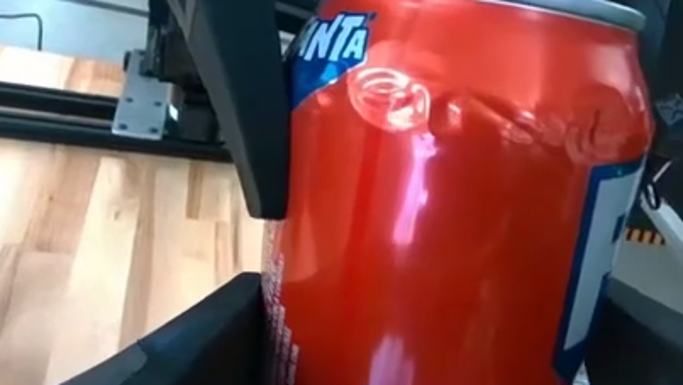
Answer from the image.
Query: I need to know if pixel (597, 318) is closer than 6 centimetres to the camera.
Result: No.
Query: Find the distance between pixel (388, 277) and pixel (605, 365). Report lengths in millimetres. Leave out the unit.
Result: 42
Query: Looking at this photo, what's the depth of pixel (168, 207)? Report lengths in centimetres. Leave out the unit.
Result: 55.7
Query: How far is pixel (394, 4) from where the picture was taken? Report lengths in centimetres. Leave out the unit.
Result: 7.5
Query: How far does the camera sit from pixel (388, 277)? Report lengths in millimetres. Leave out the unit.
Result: 75
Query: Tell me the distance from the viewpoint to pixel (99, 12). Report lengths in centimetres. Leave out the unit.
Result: 248.8
